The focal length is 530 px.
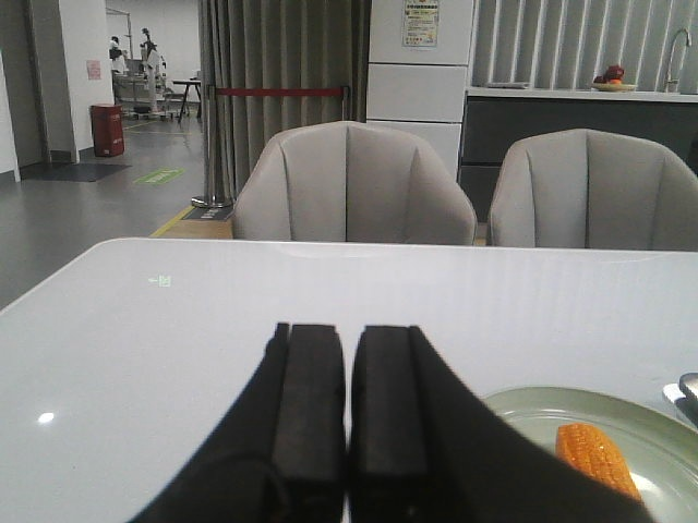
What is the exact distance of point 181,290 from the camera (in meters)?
0.683

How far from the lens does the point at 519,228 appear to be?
43.89 inches

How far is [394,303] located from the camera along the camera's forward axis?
0.665 meters

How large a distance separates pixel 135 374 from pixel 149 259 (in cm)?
30.0

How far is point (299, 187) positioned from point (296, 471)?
1.058m

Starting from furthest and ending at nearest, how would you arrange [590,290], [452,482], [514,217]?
[514,217], [590,290], [452,482]

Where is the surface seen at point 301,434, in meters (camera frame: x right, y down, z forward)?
(-0.007, 0.029, 0.079)

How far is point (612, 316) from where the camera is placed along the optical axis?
25.40 inches

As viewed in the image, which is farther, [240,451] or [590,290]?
[590,290]

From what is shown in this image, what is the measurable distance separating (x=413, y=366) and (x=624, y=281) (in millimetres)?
758

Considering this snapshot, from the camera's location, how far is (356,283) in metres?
0.723

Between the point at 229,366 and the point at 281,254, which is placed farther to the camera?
the point at 281,254

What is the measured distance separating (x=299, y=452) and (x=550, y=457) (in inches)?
1.32

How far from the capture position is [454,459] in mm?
68

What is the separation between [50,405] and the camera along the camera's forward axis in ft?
1.479

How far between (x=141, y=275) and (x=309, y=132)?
54.0cm

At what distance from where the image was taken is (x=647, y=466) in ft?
1.266

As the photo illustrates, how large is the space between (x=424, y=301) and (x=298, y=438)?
0.608 metres

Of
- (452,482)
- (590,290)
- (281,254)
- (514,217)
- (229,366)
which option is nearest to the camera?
(452,482)

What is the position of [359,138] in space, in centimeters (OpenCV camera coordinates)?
(2.1, -21.4, 116.1)

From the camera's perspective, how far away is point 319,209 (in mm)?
1137

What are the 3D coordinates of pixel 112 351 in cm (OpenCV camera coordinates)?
(-23.7, 11.4, 53.8)

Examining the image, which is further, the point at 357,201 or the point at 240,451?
the point at 357,201
